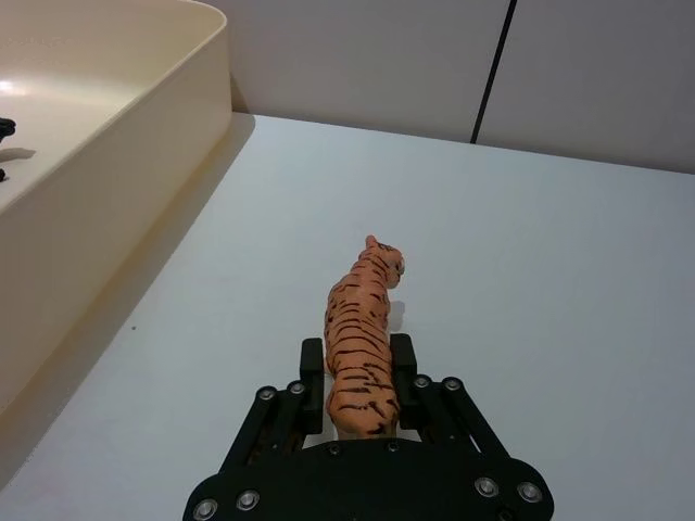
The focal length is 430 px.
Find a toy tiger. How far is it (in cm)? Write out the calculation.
Location: (364, 335)
Endpoints: (323, 336), (389, 339)
Size in pixels = sqrt((389 - 323)**2 + (339 - 336)**2) = 66 px
Physical size ~ 2.5 cm
Depth = focal length * physical size / size in pixels = 430 * 2.5 / 66 = 16.3 cm
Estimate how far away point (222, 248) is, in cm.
25.5
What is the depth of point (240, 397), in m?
0.190
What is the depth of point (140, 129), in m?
0.210
